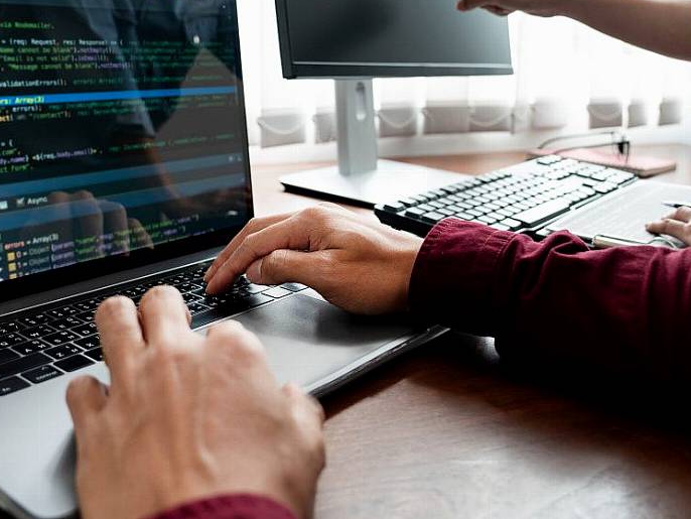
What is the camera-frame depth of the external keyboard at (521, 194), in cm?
93.5
